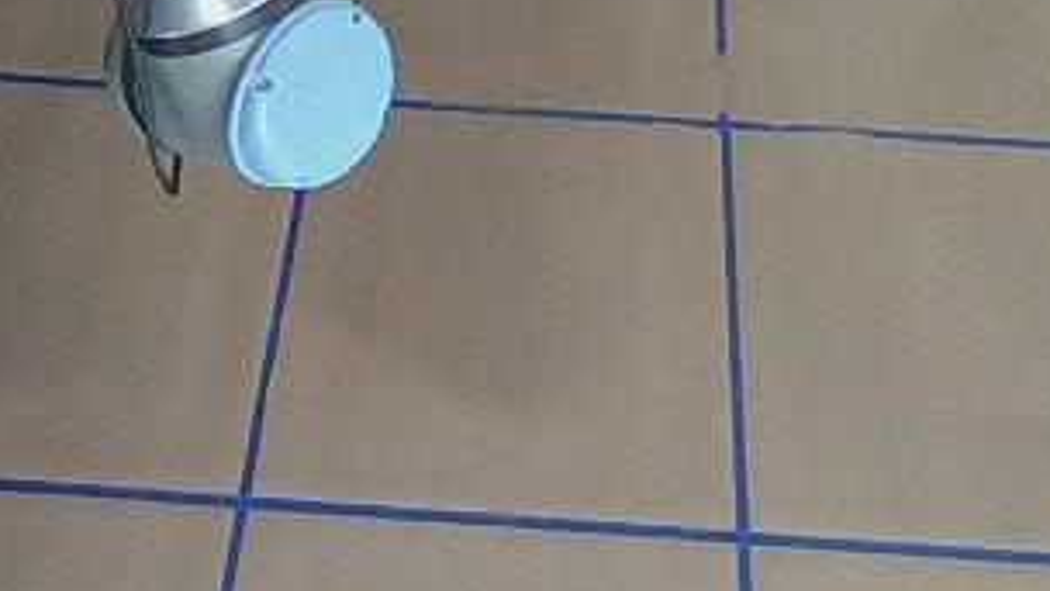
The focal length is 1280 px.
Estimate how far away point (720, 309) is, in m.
1.123
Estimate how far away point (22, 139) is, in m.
1.226
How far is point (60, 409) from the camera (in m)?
1.068
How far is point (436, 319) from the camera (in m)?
1.116
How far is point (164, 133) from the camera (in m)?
0.815
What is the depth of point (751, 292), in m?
1.134
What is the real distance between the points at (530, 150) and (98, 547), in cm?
51.5
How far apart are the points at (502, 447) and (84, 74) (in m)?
0.570
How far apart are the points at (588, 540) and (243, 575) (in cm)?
27.1
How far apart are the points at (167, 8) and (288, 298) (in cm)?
45.1
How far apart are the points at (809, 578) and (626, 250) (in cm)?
32.0
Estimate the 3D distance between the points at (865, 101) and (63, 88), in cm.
79.2
